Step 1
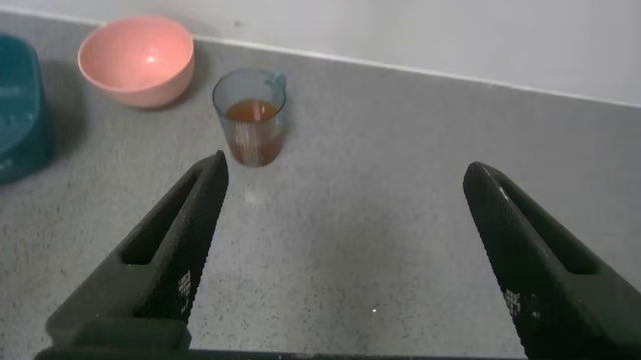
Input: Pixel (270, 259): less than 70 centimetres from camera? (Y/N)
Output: Y
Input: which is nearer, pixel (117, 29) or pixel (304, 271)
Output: pixel (304, 271)
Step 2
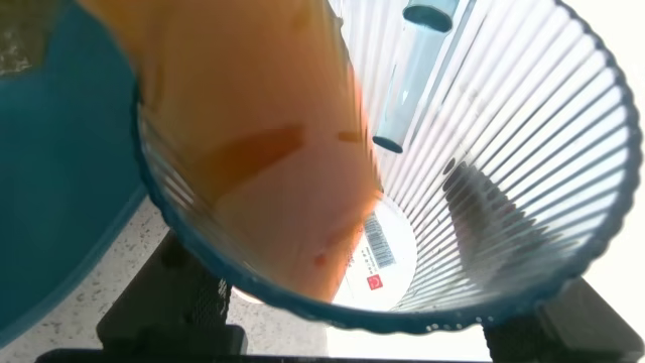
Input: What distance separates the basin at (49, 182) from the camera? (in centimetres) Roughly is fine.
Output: 12
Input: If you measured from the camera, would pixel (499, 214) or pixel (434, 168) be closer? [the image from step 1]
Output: pixel (499, 214)
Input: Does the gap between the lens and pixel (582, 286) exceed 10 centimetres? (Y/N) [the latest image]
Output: N
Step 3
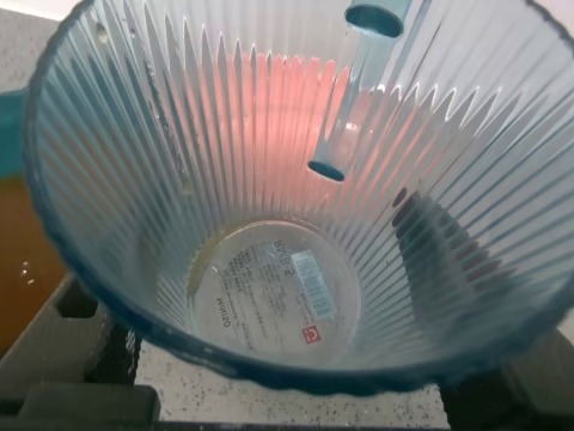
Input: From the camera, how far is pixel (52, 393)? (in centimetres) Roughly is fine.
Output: 6
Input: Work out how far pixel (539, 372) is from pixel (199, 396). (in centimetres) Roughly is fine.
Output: 26
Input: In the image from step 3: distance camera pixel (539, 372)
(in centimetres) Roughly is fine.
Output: 7
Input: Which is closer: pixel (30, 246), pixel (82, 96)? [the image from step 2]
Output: pixel (30, 246)
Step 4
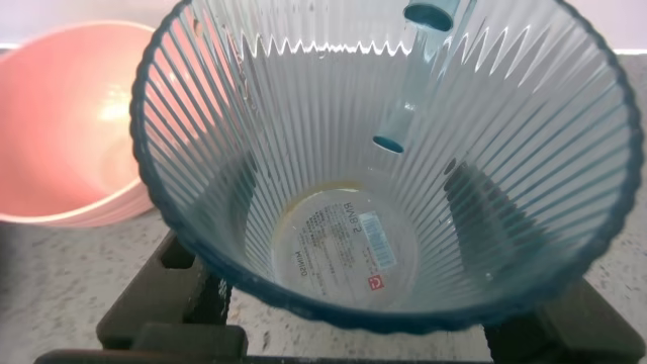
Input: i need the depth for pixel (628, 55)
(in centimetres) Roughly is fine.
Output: 32
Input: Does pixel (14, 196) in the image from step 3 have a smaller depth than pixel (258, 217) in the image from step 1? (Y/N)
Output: Y
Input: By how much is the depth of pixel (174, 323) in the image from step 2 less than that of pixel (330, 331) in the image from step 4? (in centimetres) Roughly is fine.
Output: 15
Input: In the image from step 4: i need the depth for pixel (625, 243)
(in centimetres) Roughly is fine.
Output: 24
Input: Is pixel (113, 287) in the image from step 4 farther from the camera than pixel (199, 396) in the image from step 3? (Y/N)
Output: N
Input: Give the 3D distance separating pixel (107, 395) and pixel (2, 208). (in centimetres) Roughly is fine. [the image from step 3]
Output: 32
